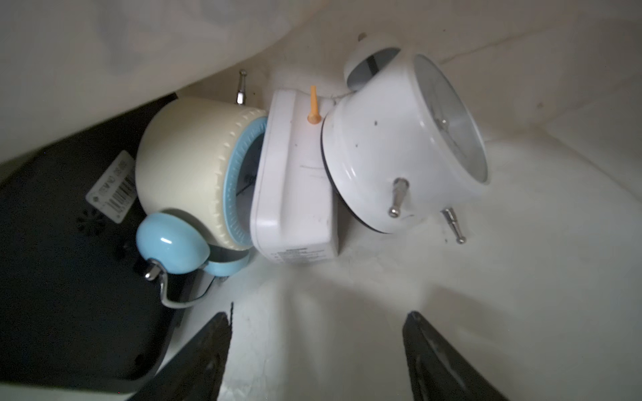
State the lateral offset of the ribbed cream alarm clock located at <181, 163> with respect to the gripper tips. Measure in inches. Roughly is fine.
Left by 3 inches.

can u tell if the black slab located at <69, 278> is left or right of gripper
Left.

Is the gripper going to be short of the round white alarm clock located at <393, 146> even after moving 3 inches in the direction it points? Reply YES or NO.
NO.

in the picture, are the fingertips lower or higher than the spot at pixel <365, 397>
Higher.

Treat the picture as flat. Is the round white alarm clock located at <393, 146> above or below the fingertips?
Above.

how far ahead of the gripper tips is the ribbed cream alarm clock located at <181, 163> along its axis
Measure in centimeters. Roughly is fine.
5 centimeters.

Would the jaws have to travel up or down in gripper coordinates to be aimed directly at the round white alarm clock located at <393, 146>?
Up.

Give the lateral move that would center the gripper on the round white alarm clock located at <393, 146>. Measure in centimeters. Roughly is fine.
Right by 3 centimeters.

